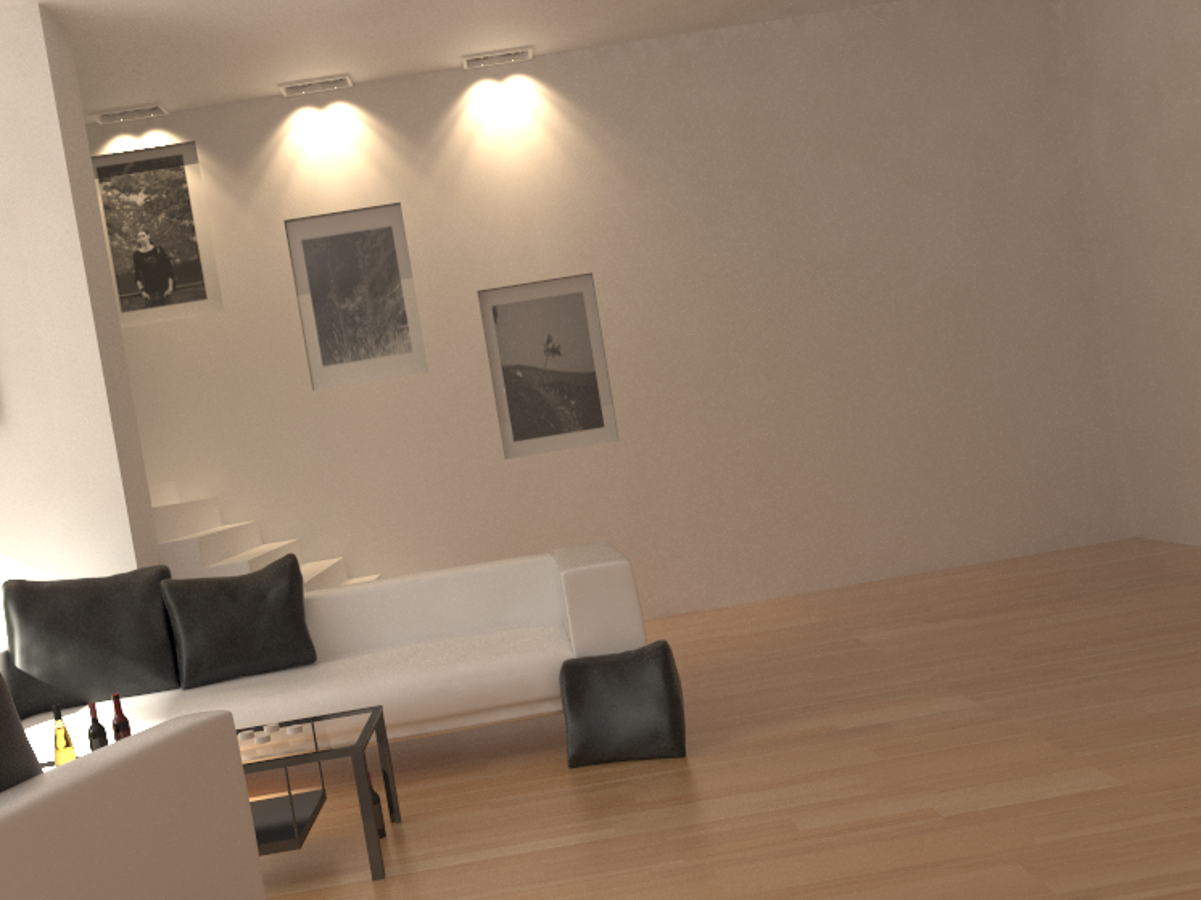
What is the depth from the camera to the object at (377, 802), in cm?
497.2
